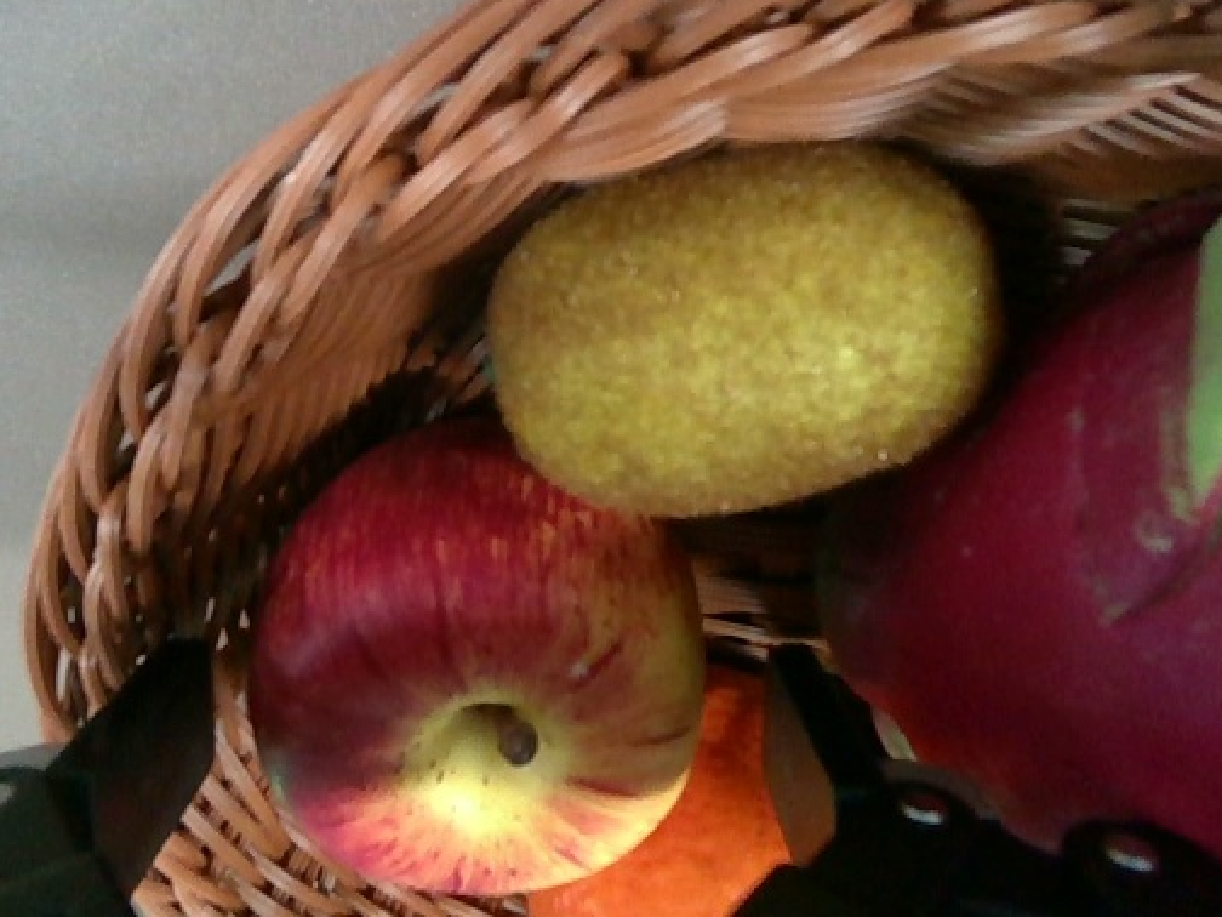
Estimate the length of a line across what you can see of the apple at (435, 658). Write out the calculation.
Physical size: about 6.7 cm
Endpoints: (277, 563), (674, 801)
Apparent size = sqrt((674 - 277)^2 + (801 - 563)^2) = 463 px
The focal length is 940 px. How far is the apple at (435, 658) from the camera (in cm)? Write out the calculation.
Depth = focal length * physical size / apparent size = 940 * 6.7 / 463 = 13.6 cm
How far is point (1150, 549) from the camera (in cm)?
9.1
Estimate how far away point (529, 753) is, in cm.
12.8
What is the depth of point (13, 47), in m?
0.16
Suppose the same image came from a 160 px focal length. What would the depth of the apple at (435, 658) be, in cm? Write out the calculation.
Depth = focal length * physical size / apparent size = 160 * 6.7 / 463 = 2.3 cm
